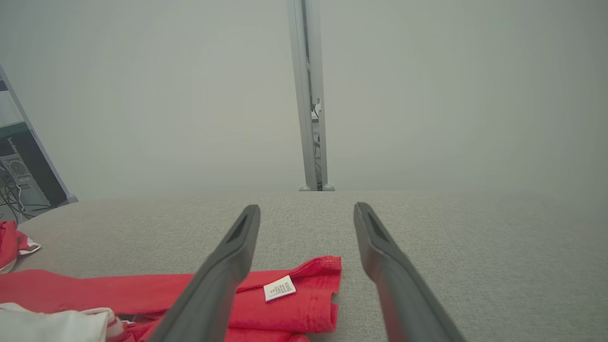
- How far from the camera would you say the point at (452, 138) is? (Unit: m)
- 0.619 metres.
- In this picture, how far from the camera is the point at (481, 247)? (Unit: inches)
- 10.4 inches.
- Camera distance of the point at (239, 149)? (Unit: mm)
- 719 millimetres.
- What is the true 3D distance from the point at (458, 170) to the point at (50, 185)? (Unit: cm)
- 176.8 centimetres.
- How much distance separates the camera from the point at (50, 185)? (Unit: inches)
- 44.0 inches.
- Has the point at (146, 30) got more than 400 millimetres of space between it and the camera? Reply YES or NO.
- YES.
